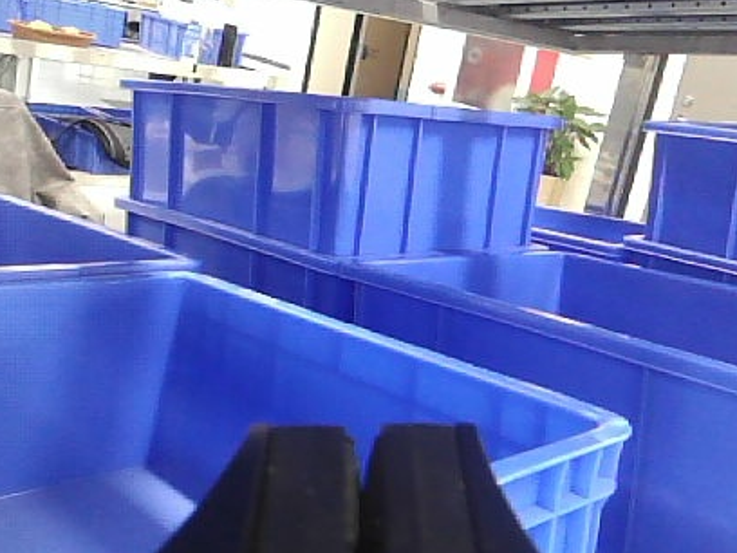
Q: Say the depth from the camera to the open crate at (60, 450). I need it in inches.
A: Relative to the camera, the open crate at (60, 450) sits at a depth of 25.5 inches.
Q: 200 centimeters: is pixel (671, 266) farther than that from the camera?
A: no
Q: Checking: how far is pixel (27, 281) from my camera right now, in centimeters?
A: The depth of pixel (27, 281) is 61.9 centimeters.
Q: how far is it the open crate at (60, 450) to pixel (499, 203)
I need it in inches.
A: The open crate at (60, 450) and pixel (499, 203) are 21.4 inches apart.
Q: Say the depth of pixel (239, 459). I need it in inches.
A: Relative to the camera, pixel (239, 459) sits at a depth of 4.2 inches.
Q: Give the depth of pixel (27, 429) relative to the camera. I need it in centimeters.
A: Measured from the camera, pixel (27, 429) is 62.8 centimeters away.
